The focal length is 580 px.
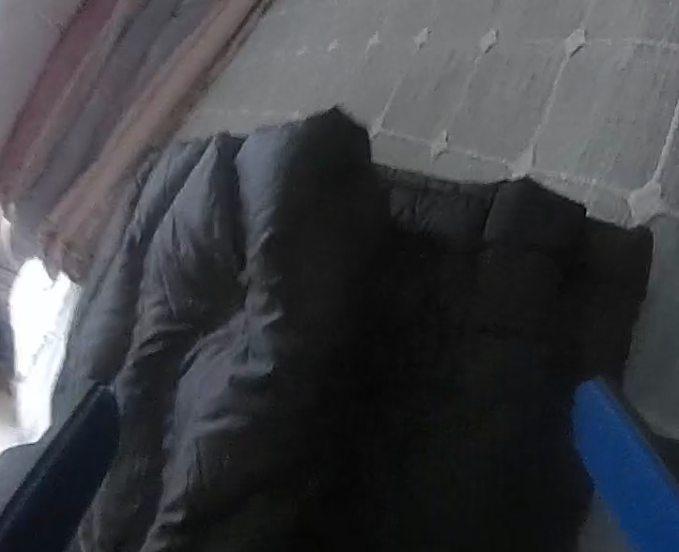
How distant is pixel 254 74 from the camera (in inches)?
26.63

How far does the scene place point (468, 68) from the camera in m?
0.351

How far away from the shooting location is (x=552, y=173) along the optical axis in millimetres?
263

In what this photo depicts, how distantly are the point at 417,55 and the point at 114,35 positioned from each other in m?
0.570

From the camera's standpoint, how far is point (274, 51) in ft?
2.157

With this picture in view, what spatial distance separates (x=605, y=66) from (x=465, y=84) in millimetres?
104

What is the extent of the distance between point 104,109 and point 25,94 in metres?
0.134

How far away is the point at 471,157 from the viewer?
31.4 centimetres

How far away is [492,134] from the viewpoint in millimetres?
308

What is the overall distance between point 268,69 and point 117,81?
1.036 feet

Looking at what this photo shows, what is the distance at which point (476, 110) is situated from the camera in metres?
0.328

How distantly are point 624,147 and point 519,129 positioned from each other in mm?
70

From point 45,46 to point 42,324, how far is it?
62.5 cm

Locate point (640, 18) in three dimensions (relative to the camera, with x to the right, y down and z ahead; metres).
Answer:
(0.155, -0.129, 0.247)

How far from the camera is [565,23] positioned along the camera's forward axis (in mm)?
292

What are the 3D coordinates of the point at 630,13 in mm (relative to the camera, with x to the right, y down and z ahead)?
(153, -134, 254)

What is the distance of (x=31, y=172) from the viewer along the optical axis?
86.4 cm

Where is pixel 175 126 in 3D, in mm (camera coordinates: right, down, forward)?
(-253, -227, 848)
